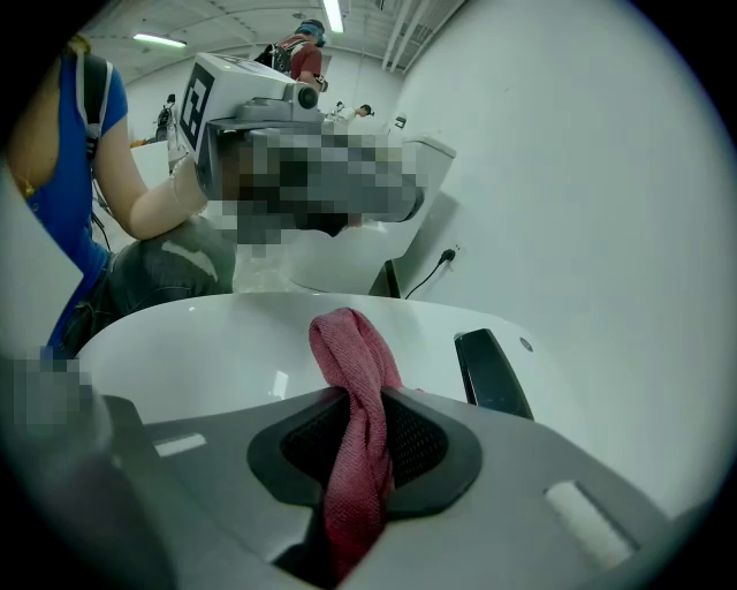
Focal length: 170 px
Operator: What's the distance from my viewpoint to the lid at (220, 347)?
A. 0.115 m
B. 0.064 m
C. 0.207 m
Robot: A.
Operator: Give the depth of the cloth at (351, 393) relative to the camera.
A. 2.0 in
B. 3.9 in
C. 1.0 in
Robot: B.
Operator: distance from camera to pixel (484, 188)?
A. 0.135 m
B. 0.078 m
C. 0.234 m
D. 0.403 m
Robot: D.
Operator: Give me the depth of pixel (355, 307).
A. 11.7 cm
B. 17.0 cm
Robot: B.
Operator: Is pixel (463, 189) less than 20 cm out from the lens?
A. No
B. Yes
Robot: A.
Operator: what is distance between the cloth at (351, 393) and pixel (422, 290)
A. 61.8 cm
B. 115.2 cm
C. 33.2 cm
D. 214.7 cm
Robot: A.
